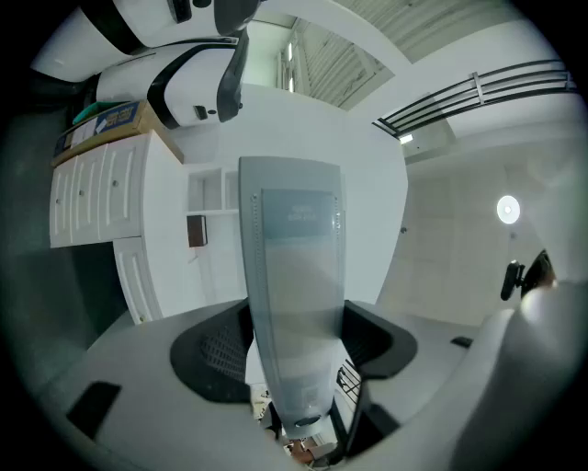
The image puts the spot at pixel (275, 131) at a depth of 104.6 cm.
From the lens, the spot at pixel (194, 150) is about 82.9 cm away.
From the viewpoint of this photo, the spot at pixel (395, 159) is 174.4 cm away.
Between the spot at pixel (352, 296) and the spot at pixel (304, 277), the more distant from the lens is the spot at pixel (352, 296).
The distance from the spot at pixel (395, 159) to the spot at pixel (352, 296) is 213.9 cm.
